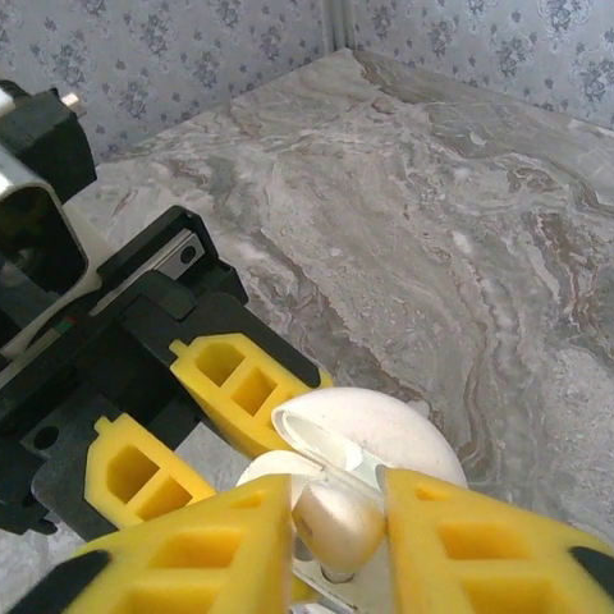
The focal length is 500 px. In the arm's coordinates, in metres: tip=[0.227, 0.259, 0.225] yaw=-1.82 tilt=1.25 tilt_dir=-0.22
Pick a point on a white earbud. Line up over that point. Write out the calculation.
White earbud: at (339, 512)
Going straight down, the gripper lands at: (340, 496)
Offset right in the image ≈ 0.000 m
Offset up in the image ≈ -0.004 m
Image right, in the arm's axes = (cos(yaw), sin(yaw)) = (cos(-1.82), sin(-1.82)) = (-0.247, -0.969)
Image up, in the arm's axes = (-sin(yaw), cos(yaw)) = (0.969, -0.247)
Move = offset right × image right + offset up × image up = 0.000 × (-0.247, -0.969) + (-0.004) × (0.969, -0.247) = (-0.004, 0.001) m
New position = tip + move = (0.227, 0.259) + (-0.004, 0.001) = (0.223, 0.260) m
Distance to move = √((-0.004)² + 0.001²) = 0.004 m
Lined up already (within 0.02 m)? 0.004 < 0.02, so yes
